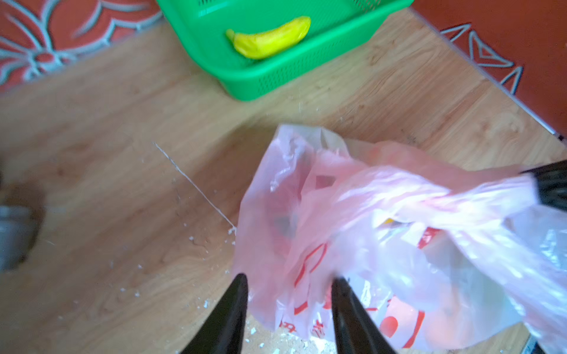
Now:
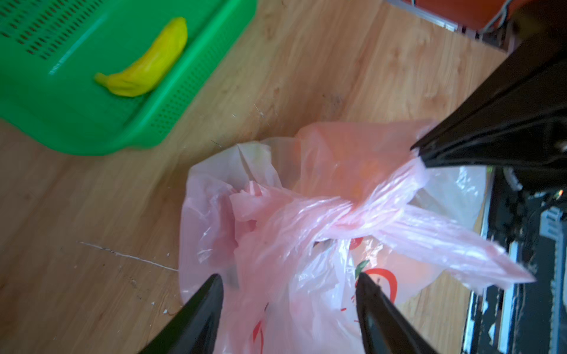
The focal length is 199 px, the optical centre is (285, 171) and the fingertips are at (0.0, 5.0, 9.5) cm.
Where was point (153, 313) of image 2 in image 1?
[181, 234]
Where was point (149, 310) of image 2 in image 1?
[179, 229]
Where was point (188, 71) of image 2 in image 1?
[301, 56]
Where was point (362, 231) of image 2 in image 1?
[448, 222]
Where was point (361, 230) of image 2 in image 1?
[450, 220]
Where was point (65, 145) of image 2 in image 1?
[198, 55]
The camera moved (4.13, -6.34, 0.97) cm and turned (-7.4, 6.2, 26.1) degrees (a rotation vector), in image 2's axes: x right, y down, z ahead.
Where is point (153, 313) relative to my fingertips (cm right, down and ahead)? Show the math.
Same point in image 1: (181, 234)
Lens distortion: small, but non-square pixels can throw off triangulation
Depth by eye ≈ 24.7 cm
Right of the camera ≈ -16.5 cm
Down from the camera ≈ 16.6 cm
From the fingertips = (right, down, depth) - fingertips = (-16.5, 16.6, 24.7) - (0.0, 5.0, 9.5) = (-16.5, 11.6, 15.2) cm
Between the fingers? no
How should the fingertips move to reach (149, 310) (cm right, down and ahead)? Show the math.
Same point in image 1: (179, 229)
Lens distortion: small, but non-square pixels can throw off triangulation
Depth by eye ≈ 24.7 cm
Right of the camera ≈ -17.0 cm
Down from the camera ≈ 16.3 cm
From the fingertips = (right, down, depth) - fingertips = (-17.0, 16.3, 24.7) - (0.0, 5.0, 9.5) = (-17.0, 11.3, 15.2) cm
Between the fingers? no
